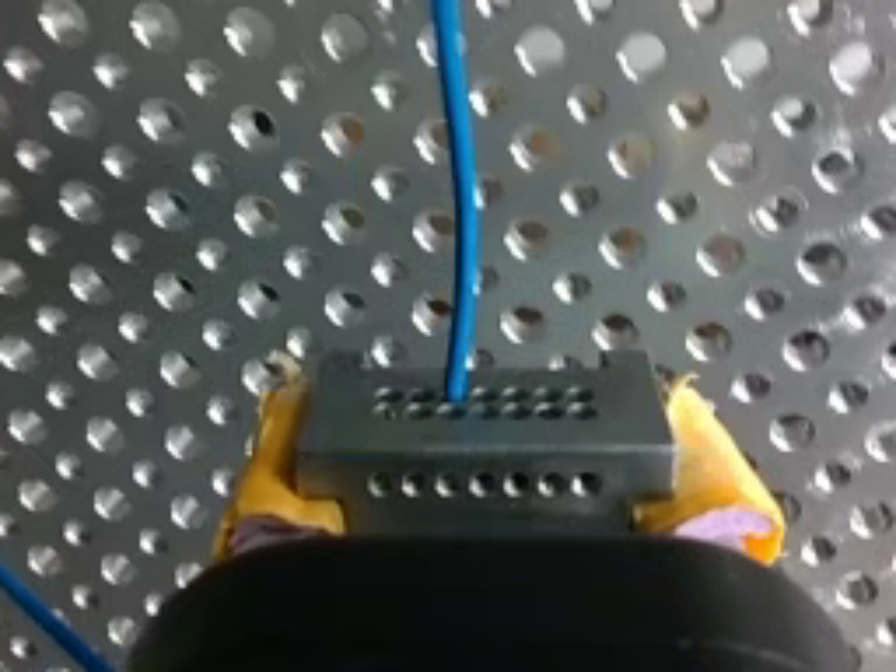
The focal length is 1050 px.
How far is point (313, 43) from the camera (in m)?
0.216
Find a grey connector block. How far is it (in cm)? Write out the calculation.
Pixel: (530, 460)
Opposite edges: (299, 444), (670, 444)
Size in the image = 670 − 299 = 371 px
True size ≈ 4.1 cm
Distance from the camera = focal length × true size ÷ size in the image = 1050 × 4.1 ÷ 371 = 11.6 cm
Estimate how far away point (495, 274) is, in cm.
23.1
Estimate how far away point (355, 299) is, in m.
0.238
